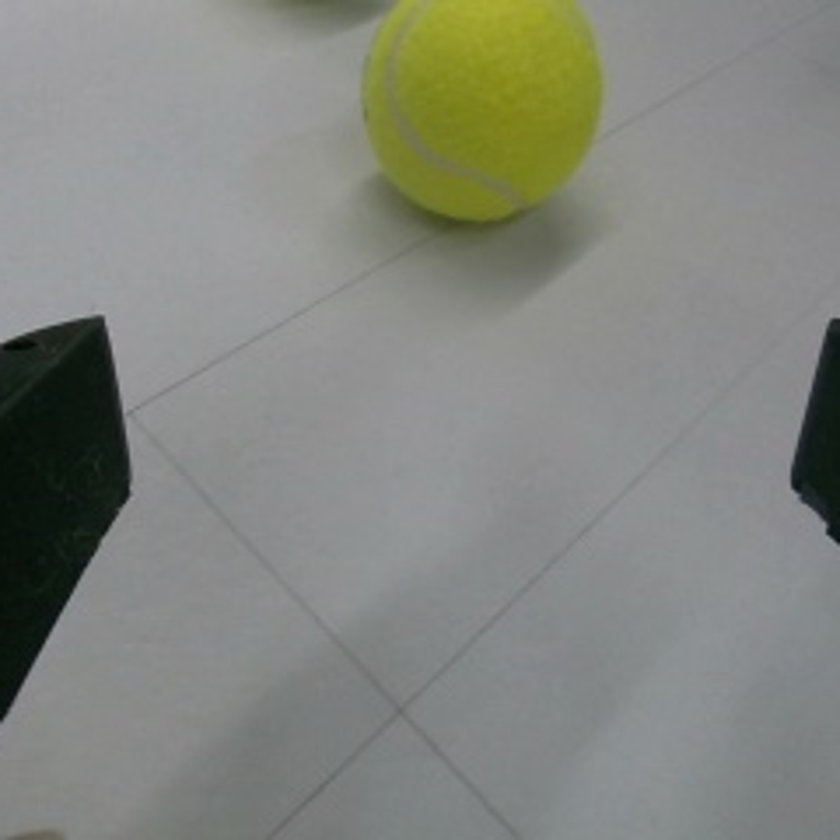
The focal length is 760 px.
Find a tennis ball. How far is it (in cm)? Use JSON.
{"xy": [481, 78], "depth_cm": 18.3}
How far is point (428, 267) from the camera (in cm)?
21.8
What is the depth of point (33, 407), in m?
0.076
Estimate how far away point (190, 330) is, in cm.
19.5
